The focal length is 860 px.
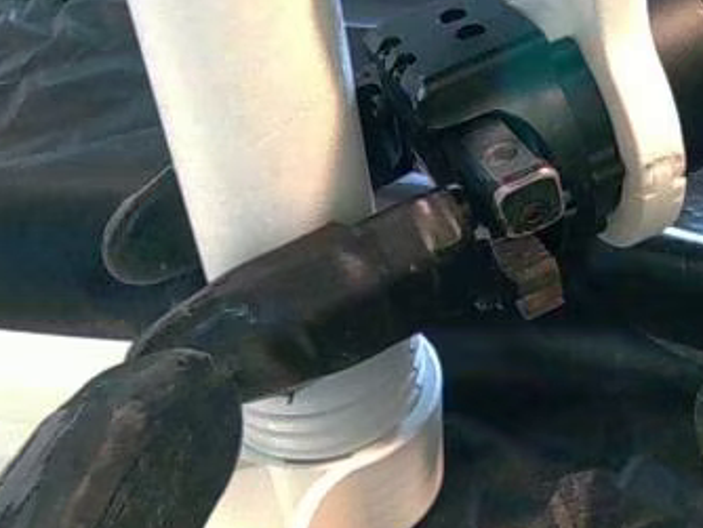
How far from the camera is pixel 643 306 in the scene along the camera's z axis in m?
0.234

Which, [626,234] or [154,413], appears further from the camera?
[626,234]

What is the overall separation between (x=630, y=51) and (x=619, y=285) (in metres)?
0.097

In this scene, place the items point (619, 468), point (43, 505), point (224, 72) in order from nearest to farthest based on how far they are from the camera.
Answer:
1. point (43, 505)
2. point (224, 72)
3. point (619, 468)

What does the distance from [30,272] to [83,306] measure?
24 millimetres

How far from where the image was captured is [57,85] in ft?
1.434

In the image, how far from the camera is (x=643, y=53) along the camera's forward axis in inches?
6.06

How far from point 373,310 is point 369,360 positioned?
2.5 cm

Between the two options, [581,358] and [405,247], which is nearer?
[405,247]

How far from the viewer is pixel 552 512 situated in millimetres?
198

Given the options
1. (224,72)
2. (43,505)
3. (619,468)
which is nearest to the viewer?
(43,505)

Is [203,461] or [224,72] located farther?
[224,72]

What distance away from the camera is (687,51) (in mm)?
170

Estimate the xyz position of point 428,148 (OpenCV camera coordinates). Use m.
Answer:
(0.015, -0.023, 0.169)

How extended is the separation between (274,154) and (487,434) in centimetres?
10.0

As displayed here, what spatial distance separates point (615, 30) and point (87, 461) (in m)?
0.120

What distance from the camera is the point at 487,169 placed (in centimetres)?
15.2

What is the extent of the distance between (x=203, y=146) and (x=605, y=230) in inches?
3.24

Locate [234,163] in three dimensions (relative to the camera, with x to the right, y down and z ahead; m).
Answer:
(-0.022, -0.019, 0.161)

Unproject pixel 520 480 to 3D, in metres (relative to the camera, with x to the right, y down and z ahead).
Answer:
(0.042, 0.054, 0.207)

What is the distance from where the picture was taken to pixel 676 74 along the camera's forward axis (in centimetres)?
16.9

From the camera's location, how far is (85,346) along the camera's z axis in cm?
22.1

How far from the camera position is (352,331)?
6.16 inches
